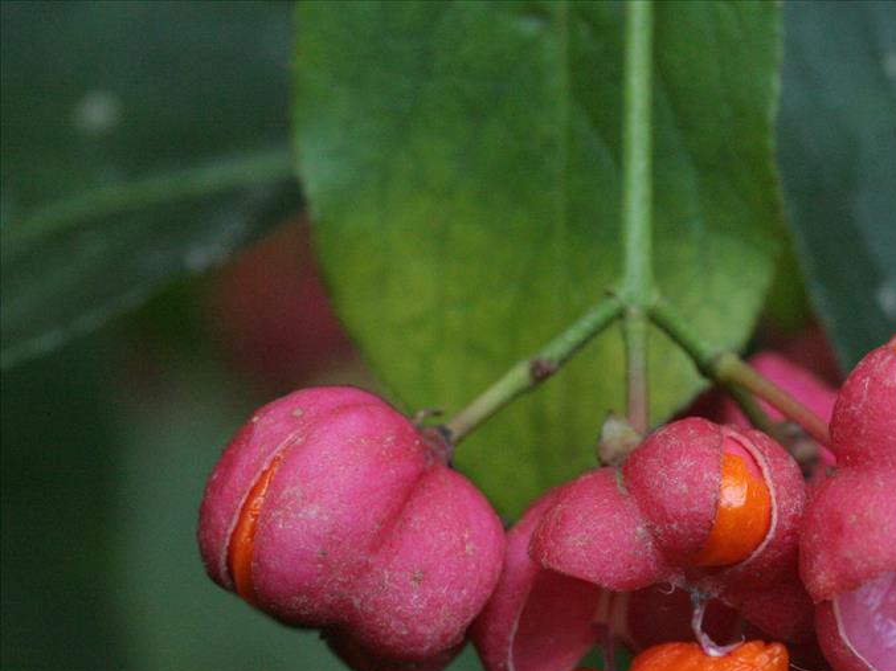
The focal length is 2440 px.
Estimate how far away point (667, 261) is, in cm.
11.4
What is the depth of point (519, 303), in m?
0.116
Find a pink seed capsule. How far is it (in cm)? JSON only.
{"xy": [350, 530], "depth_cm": 9.7}
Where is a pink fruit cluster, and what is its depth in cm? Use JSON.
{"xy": [654, 530], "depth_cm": 9.6}
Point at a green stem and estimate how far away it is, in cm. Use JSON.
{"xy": [735, 372], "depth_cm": 10.4}
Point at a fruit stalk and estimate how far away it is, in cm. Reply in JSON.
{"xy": [532, 369], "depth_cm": 10.3}
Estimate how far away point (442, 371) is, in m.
0.117
